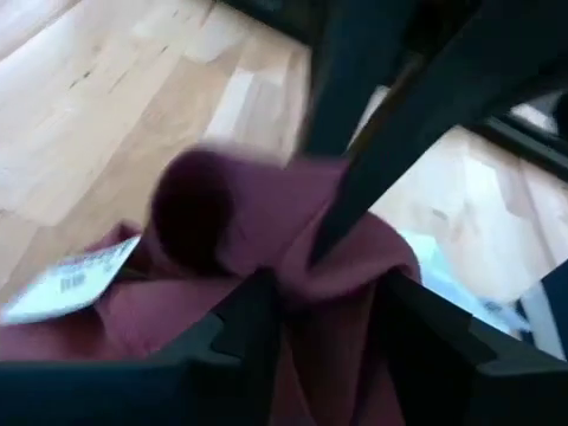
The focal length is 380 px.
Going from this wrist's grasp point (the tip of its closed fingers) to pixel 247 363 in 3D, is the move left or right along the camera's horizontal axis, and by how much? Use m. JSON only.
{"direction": "left", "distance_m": 0.019}

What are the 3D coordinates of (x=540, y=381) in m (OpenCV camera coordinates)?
(0.031, 0.020, 0.045)

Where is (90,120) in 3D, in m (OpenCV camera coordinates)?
(-0.124, -0.059, 0.247)

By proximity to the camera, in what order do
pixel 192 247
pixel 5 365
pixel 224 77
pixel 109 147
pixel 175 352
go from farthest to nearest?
pixel 224 77
pixel 109 147
pixel 192 247
pixel 175 352
pixel 5 365

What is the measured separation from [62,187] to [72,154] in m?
0.025

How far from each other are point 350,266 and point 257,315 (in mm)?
31

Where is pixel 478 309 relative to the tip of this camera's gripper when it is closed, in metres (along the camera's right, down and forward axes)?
(0.105, 0.040, 0.120)

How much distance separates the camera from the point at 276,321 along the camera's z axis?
3.33 inches

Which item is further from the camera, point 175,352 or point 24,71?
point 24,71

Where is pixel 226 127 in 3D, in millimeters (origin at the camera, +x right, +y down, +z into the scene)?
(-44, -66, 295)

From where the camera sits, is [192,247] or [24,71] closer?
[192,247]

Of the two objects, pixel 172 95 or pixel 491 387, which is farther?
pixel 172 95

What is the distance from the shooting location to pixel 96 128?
0.803 feet

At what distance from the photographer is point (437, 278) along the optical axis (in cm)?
22.9

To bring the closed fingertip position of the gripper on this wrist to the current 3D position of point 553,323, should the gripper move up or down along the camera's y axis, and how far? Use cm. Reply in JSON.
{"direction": "down", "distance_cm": 5.7}

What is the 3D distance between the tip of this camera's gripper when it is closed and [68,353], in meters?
0.085

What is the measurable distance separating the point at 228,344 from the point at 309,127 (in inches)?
1.76

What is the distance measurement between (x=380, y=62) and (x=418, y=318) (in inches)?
2.04

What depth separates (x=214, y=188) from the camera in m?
0.102

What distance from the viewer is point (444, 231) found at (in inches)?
13.04

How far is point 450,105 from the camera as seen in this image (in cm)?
8.0

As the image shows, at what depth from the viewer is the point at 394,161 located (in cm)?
8.4

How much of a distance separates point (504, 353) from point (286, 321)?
0.168 feet

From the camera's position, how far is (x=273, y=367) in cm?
8.5

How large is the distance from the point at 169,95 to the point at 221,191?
0.220 m

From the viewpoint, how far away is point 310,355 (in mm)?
96

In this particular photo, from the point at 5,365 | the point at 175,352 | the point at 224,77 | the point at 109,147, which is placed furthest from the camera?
the point at 224,77
